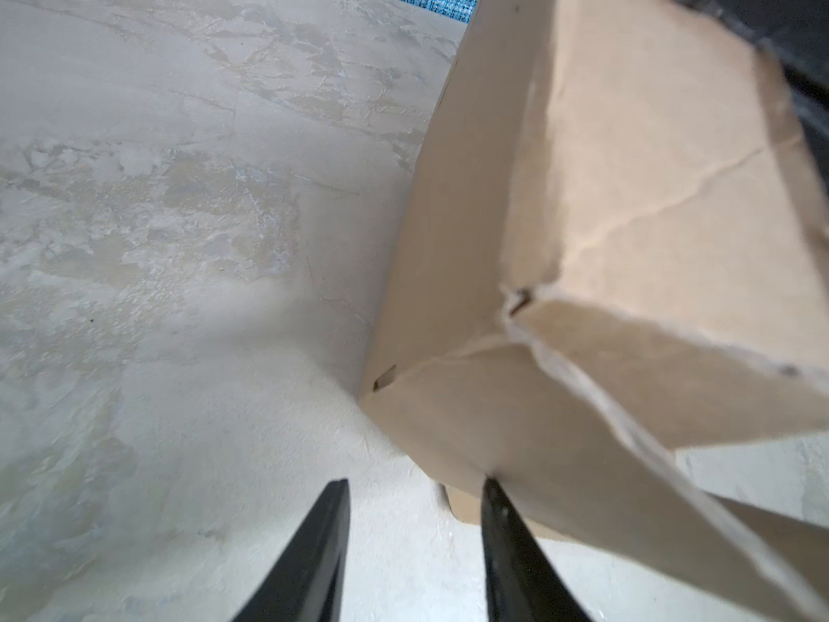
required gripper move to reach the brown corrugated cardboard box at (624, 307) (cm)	3 right, 7 up, 3 back
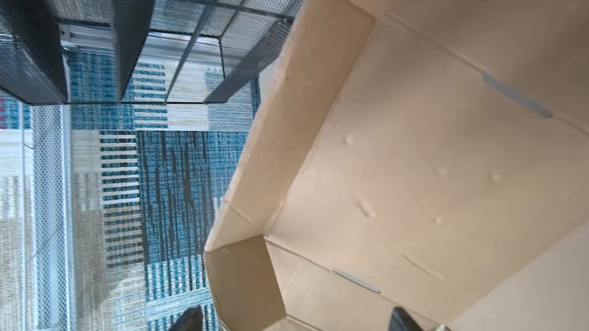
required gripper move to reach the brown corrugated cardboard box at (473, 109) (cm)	10 right, 5 up, 8 forward
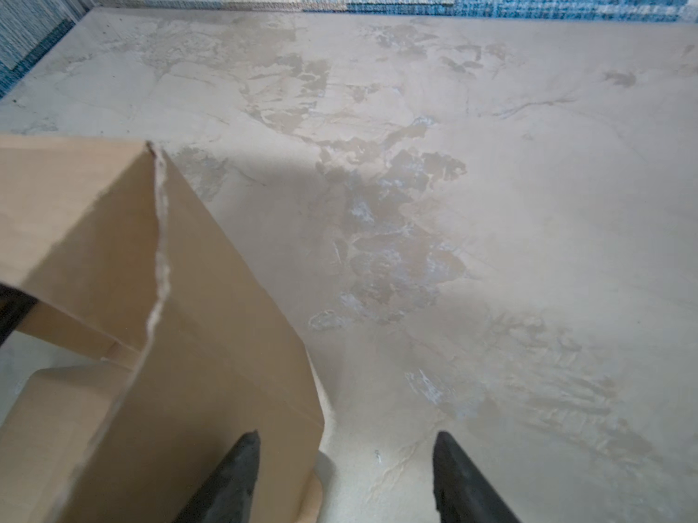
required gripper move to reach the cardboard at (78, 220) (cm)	6 left, 7 up, 1 forward
